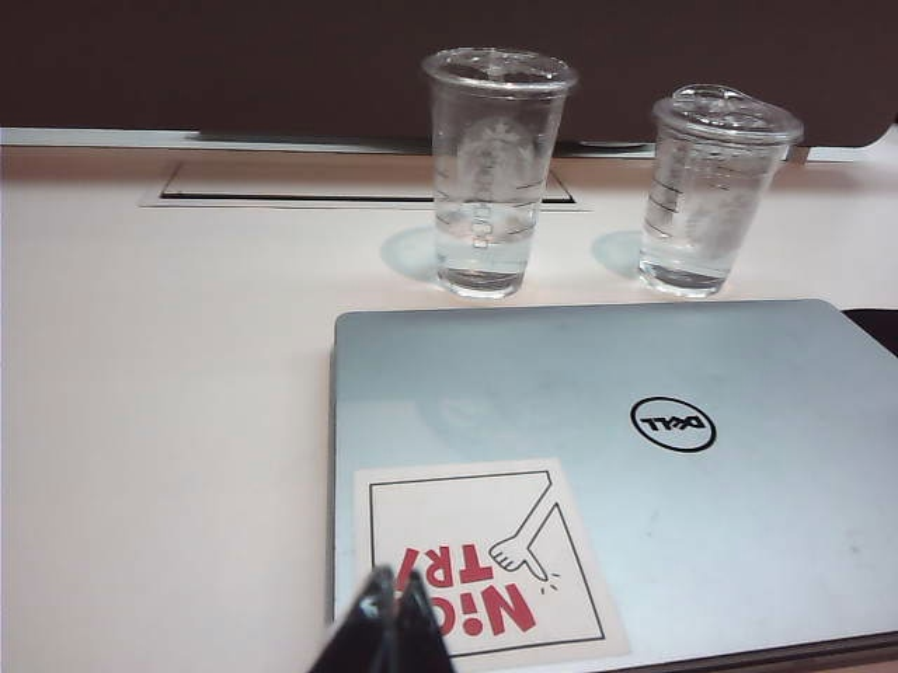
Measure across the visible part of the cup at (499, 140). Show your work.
Real span ≈ 15.9 cm
Edge pixels: (499, 49), (499, 296)
Span in the image = 296 - 49 = 247 px
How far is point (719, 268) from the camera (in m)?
0.46
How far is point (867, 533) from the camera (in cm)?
26.4
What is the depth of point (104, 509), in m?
0.27
